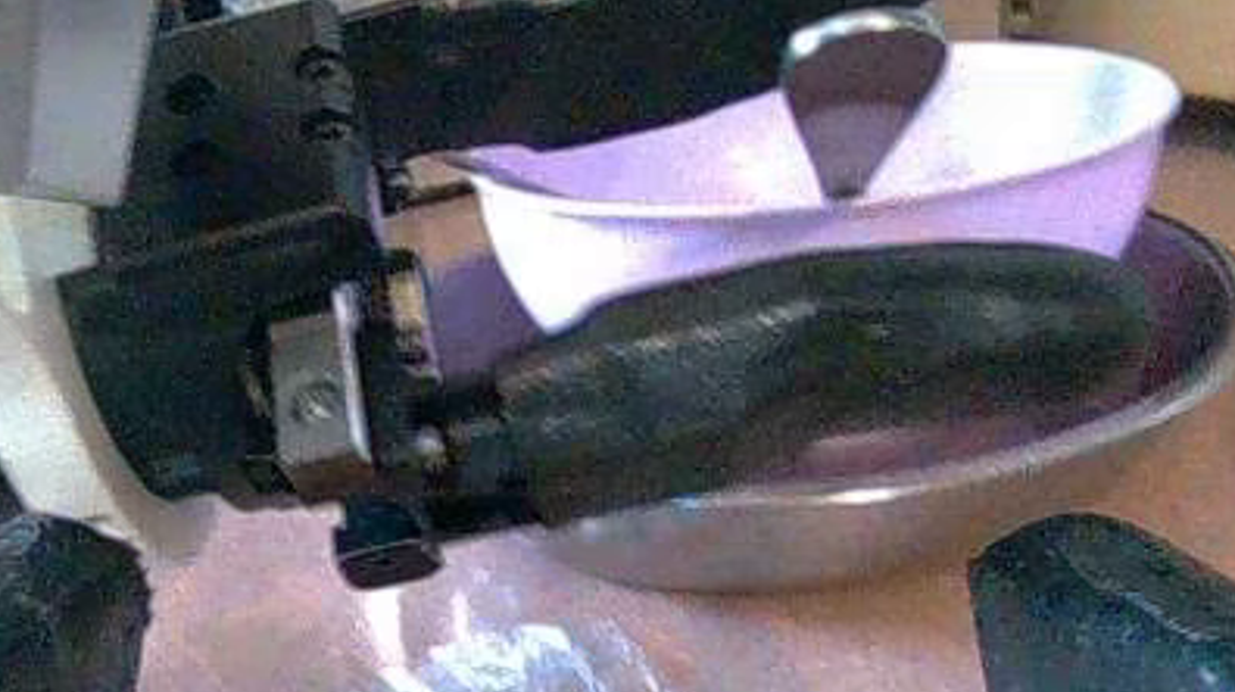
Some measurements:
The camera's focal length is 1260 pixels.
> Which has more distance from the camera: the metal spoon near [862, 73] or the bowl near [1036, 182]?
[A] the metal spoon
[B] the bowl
B
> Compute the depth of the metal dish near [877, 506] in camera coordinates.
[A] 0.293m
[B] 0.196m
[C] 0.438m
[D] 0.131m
B
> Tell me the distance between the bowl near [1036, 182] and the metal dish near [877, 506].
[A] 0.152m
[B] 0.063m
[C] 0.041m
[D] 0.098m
B
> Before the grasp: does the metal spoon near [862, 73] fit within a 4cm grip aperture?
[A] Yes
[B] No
A
